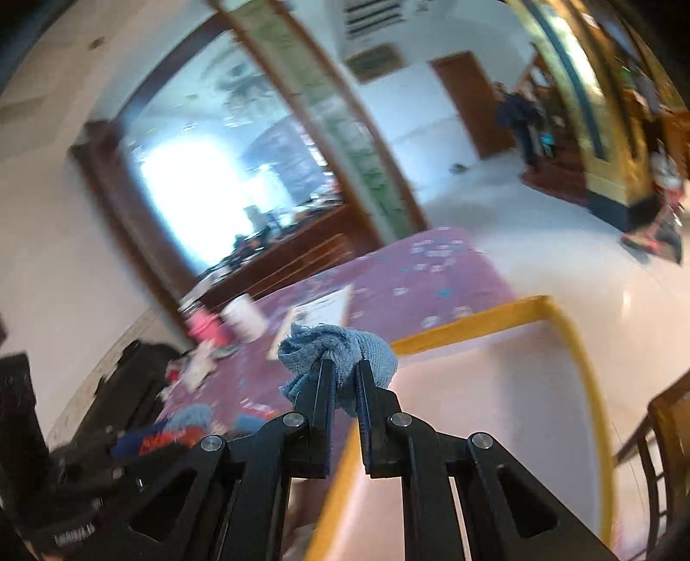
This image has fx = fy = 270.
nearer to lens (the rag @ (337, 350) / pixel (464, 111)) - The rag @ (337, 350).
depth reading for pixel (505, 174) - 2.66 meters.
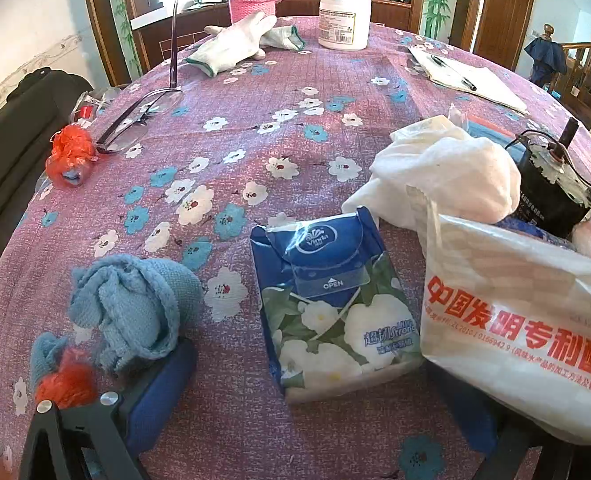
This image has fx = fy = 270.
nearer to lens (the flowery tablecloth @ (268, 146) / the blue tissue pack @ (335, 306)) - The blue tissue pack.
depth reading for the blue cloth @ (134, 310) - 0.09 meters.
